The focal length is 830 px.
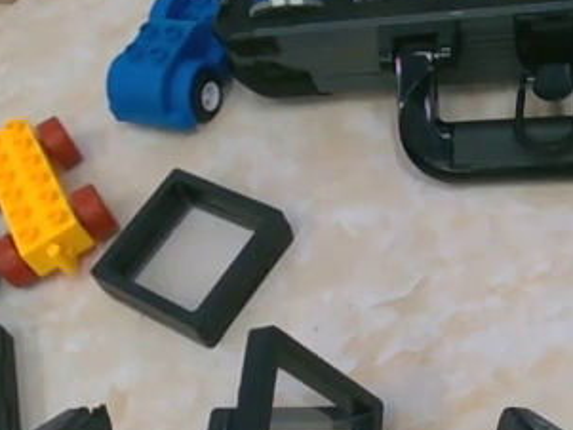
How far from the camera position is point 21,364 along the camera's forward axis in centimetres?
39.7

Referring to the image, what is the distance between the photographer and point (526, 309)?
33.5 centimetres

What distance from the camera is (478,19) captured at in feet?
1.227

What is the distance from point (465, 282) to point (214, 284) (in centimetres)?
11.8

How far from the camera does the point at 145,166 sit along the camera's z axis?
456 millimetres

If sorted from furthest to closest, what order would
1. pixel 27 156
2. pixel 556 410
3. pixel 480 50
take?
1. pixel 27 156
2. pixel 480 50
3. pixel 556 410

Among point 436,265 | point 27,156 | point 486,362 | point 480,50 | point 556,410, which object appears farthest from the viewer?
point 27,156

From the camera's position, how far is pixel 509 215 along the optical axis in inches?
14.44

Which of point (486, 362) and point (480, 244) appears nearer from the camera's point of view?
point (486, 362)

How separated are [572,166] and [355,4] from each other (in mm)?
127

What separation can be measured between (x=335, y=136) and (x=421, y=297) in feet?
0.366

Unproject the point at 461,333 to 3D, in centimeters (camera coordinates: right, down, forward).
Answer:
(7.3, 5.0, 33.8)

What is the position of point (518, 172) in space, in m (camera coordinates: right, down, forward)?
(0.104, -0.019, 0.370)

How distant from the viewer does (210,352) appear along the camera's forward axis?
1.212ft

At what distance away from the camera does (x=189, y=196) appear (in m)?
0.419

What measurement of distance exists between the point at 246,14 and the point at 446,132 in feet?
0.401

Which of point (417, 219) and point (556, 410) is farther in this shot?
point (417, 219)

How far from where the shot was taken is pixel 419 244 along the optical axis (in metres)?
0.372

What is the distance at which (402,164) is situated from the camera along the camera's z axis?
15.91 inches

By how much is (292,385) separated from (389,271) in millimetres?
68

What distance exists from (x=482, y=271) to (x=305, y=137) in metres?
0.127

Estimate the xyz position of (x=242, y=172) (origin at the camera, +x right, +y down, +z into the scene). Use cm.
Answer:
(-2.2, -2.1, 43.2)

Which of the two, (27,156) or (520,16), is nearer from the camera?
(520,16)
